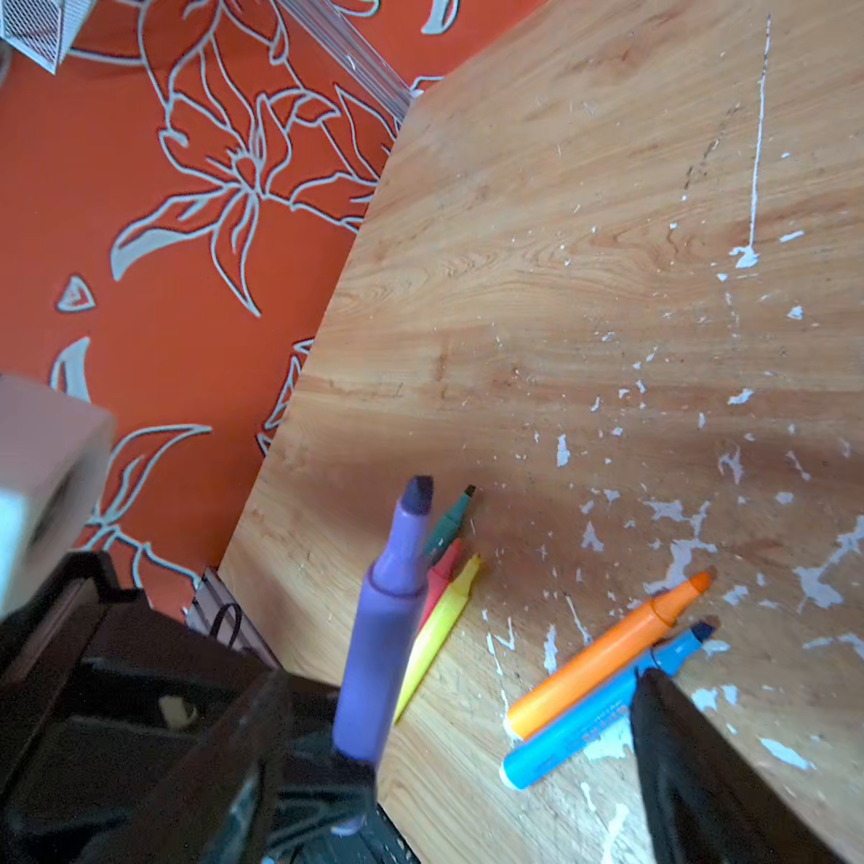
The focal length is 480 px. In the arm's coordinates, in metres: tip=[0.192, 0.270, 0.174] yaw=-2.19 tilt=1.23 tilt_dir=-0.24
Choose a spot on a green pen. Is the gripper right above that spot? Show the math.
Green pen: pixel (446, 529)
Spot straight below the gripper: (754, 728)
Error right in the image ~ -0.157 m
Error up in the image ~ 0.119 m
Image right, in the arm's axes = (cos(yaw), sin(yaw)) = (cos(-2.19), sin(-2.19)) = (-0.580, -0.814)
Image up, in the arm's axes = (-sin(yaw), cos(yaw)) = (0.814, -0.580)
Move = error right * image right + error up * image up = -0.157 * (-0.580, -0.814) + 0.119 * (0.814, -0.580) = (0.188, 0.059) m
Goal = tip + move = (0.192, 0.270) + (0.188, 0.059) = (0.380, 0.329) m
Length of the move = sqrt(0.188**2 + 0.059**2) = 0.197 m
Lined up (within 0.02 m)? 0.197 >= 0.02, so no
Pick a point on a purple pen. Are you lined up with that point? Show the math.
Purple pen: pixel (394, 586)
Spot straight below the gripper: (754, 728)
Error right in the image ~ -0.010 m
Error up in the image ~ 0.020 m
Image right, in the arm's axes = (cos(yaw), sin(yaw)) = (cos(-2.19), sin(-2.19)) = (-0.580, -0.814)
Image up, in the arm's axes = (-sin(yaw), cos(yaw)) = (0.814, -0.580)
Move = error right * image right + error up * image up = -0.010 * (-0.580, -0.814) + 0.020 * (0.814, -0.580) = (0.022, -0.003) m
Goal = tip + move = (0.192, 0.270) + (0.022, -0.003) = (0.214, 0.267) m
Length of the move = sqrt(0.022**2 + (-0.003)**2) = 0.022 m
Lined up (within 0.02 m)? 0.022 >= 0.02, so no
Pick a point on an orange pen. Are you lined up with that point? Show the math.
Orange pen: pixel (644, 628)
Spot straight below the gripper: (754, 728)
Error right in the image ~ -0.029 m
Error up in the image ~ 0.038 m
Image right, in the arm's axes = (cos(yaw), sin(yaw)) = (cos(-2.19), sin(-2.19)) = (-0.580, -0.814)
Image up, in the arm's axes = (-sin(yaw), cos(yaw)) = (0.814, -0.580)
Move = error right * image right + error up * image up = -0.029 * (-0.580, -0.814) + 0.038 * (0.814, -0.580) = (0.048, 0.002) m
Goal = tip + move = (0.192, 0.270) + (0.048, 0.002) = (0.240, 0.272) m
Length of the move = sqrt(0.048**2 + 0.002**2) = 0.048 m
Lined up (within 0.02 m)? 0.048 >= 0.02, so no
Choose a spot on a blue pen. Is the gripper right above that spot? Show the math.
Blue pen: pixel (605, 706)
Spot straight below the gripper: (754, 728)
Error right in the image ~ -0.055 m
Error up in the image ~ 0.011 m
Image right, in the arm's axes = (cos(yaw), sin(yaw)) = (cos(-2.19), sin(-2.19)) = (-0.580, -0.814)
Image up, in the arm's axes = (-sin(yaw), cos(yaw)) = (0.814, -0.580)
Move = error right * image right + error up * image up = -0.055 * (-0.580, -0.814) + 0.011 * (0.814, -0.580) = (0.041, 0.038) m
Goal = tip + move = (0.192, 0.270) + (0.041, 0.038) = (0.233, 0.308) m
Length of the move = sqrt(0.041**2 + 0.038**2) = 0.056 m
Lined up (within 0.02 m)? 0.056 >= 0.02, so no
